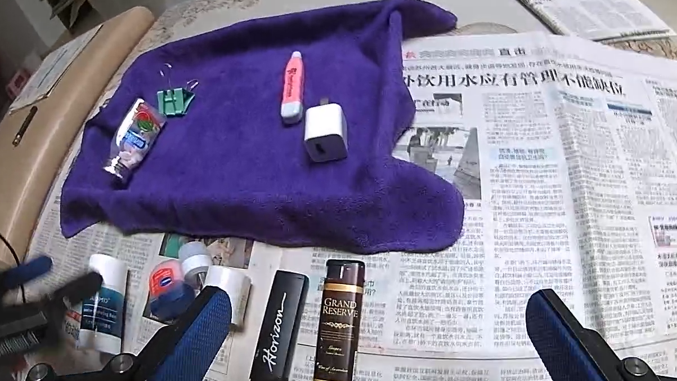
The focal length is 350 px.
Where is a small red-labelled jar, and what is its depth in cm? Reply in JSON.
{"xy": [167, 283], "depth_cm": 19.3}
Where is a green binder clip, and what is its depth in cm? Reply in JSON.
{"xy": [175, 100], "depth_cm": 29.5}
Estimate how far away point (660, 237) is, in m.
0.173
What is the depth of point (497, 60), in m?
0.271
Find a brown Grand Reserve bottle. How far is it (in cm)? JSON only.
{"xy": [339, 328], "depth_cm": 17.5}
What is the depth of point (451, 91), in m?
0.262
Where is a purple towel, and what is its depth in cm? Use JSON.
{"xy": [260, 156], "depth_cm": 25.2}
